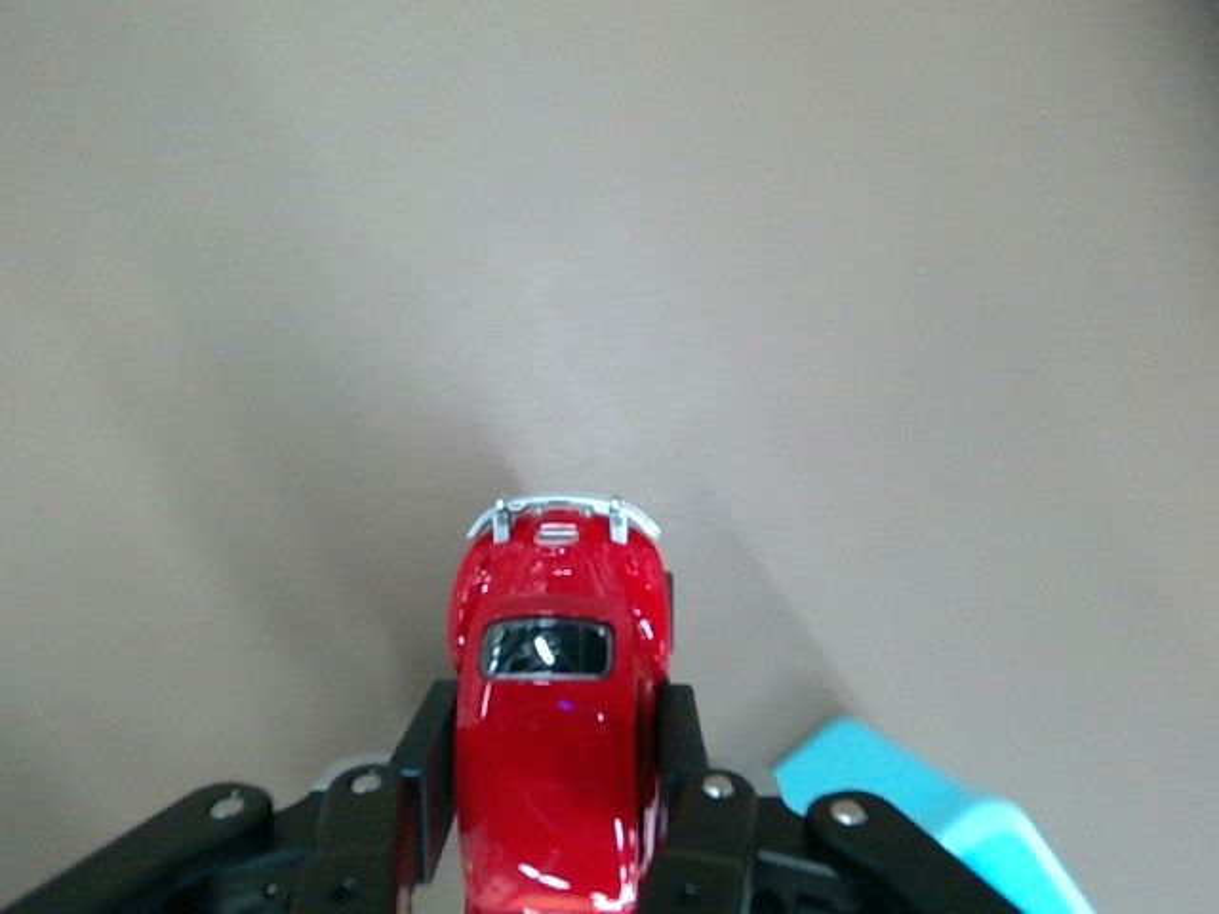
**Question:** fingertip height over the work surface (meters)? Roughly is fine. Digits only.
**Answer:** 0.13

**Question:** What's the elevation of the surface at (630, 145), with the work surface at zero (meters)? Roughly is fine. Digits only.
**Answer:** 0.00

